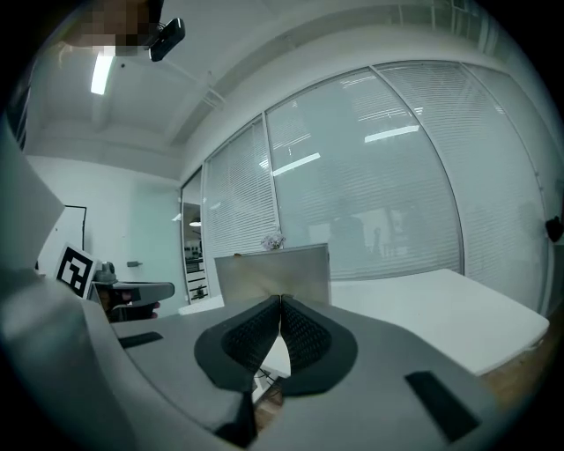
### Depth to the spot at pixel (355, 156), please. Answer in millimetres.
approximately 670 mm

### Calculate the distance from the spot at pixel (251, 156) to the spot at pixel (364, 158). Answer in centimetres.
approximately 93.4 cm

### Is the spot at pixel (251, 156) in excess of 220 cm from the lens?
no

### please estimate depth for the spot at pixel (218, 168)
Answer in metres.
approximately 1.414 m

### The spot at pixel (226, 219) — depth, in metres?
approximately 1.241 m

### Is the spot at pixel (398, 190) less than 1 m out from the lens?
yes

